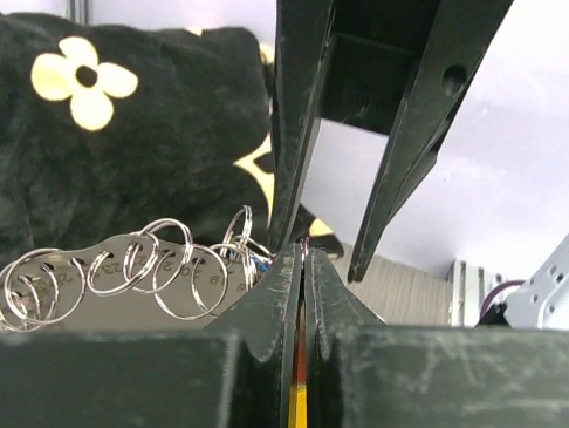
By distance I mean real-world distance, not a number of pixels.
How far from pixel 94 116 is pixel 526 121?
56.1 centimetres

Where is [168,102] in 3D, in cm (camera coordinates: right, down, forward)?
(-13.3, -12.7, 52.7)

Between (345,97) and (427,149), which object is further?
(345,97)

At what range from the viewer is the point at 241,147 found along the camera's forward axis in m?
0.578

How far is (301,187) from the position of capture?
6.88 inches

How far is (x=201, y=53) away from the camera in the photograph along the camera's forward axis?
1.906 feet

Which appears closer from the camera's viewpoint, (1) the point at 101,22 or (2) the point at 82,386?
(2) the point at 82,386

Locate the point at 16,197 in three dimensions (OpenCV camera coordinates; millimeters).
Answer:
(-244, -15, 428)

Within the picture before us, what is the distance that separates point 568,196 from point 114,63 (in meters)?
0.644

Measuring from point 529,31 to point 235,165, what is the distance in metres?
0.423

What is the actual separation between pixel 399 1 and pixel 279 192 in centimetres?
8.2

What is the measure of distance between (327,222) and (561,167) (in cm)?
37.4

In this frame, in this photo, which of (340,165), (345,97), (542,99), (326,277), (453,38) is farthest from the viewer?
(340,165)

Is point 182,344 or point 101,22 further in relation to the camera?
point 101,22

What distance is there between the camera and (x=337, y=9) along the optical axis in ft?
0.552

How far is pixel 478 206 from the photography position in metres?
0.711

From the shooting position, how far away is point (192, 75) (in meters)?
0.560

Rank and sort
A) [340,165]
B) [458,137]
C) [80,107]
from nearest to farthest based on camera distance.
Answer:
[80,107]
[458,137]
[340,165]

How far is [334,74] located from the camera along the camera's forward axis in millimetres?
195

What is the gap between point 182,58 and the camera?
56.3cm

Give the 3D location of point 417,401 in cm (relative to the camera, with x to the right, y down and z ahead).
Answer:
(0.9, 1.3, 3.1)

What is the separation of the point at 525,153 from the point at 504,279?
216mm

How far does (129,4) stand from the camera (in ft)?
2.474
